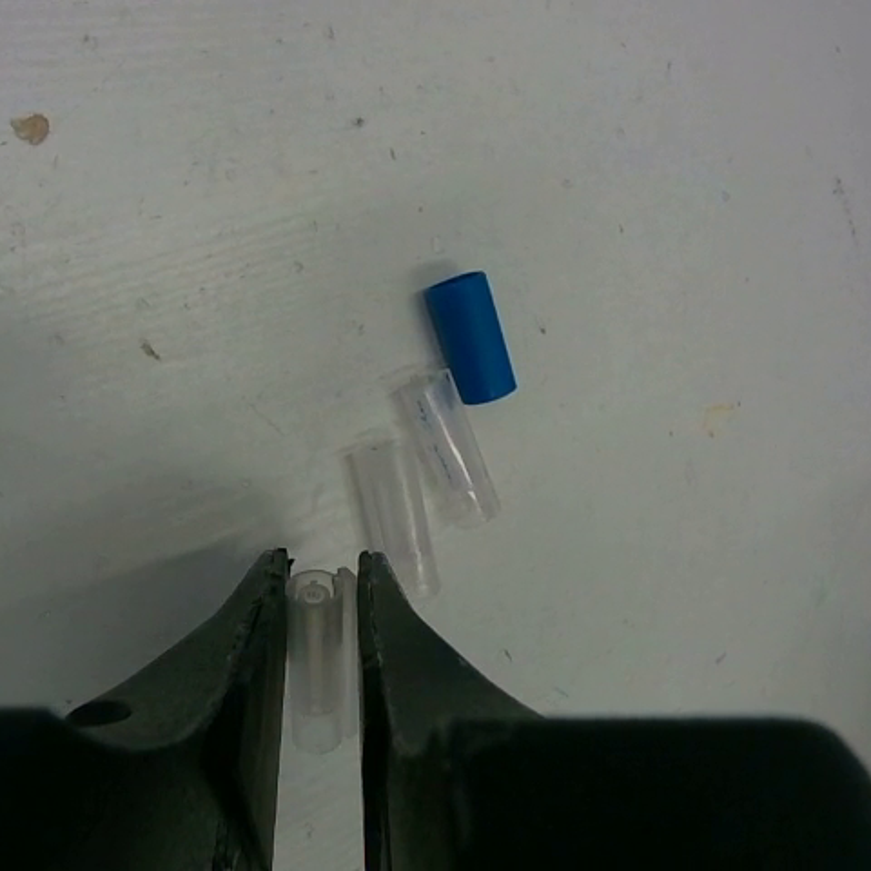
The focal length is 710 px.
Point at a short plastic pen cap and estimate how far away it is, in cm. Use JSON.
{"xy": [470, 334], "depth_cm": 17.3}
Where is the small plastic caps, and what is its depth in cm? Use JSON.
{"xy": [445, 447], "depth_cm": 18.5}
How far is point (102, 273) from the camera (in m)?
0.14
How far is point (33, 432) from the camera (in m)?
0.14
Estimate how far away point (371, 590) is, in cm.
11.2
